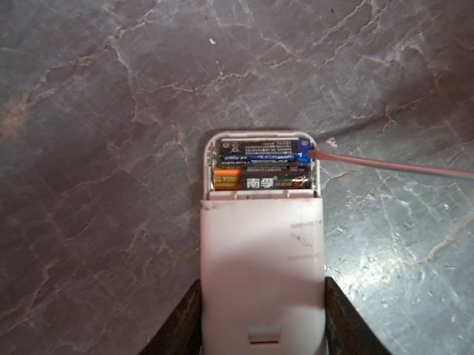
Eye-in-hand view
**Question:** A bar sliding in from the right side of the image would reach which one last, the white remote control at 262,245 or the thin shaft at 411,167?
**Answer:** The white remote control

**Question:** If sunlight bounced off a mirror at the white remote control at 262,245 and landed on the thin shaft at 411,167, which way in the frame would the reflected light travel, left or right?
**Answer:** Right

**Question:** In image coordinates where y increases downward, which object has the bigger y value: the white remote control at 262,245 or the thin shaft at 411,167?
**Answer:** The white remote control

